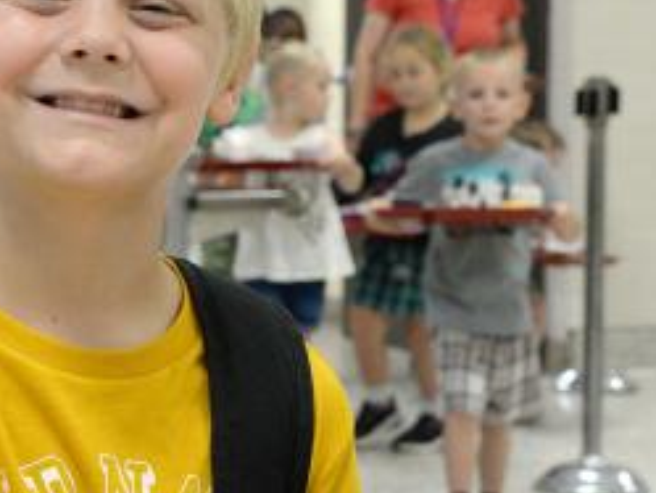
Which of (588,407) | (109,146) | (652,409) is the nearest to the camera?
(109,146)

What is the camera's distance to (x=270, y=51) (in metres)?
6.15

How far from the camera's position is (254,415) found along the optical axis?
1325 mm

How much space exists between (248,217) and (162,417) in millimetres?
3555

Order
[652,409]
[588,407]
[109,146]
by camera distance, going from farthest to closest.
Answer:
1. [652,409]
2. [588,407]
3. [109,146]

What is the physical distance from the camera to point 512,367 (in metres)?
4.50

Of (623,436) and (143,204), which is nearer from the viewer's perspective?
(143,204)

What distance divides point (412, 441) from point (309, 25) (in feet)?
12.6

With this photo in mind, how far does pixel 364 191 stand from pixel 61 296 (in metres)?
4.75

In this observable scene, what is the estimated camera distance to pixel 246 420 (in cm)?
132

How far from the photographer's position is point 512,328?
14.7 ft

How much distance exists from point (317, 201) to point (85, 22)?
4.28 meters

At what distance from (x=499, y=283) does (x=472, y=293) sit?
0.06 meters

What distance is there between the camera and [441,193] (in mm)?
4643

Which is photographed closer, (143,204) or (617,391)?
(143,204)

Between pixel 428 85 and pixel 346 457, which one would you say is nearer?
pixel 346 457

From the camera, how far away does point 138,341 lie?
1357 mm

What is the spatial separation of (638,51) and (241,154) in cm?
242

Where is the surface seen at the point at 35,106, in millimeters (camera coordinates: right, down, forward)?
(-173, -82, 1246)

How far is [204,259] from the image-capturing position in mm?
6047

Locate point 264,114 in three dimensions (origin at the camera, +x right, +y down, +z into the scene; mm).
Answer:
(-186, -387, 6180)

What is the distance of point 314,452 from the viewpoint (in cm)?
135

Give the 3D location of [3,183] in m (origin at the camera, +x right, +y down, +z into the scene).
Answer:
(-0.21, -0.04, 1.34)
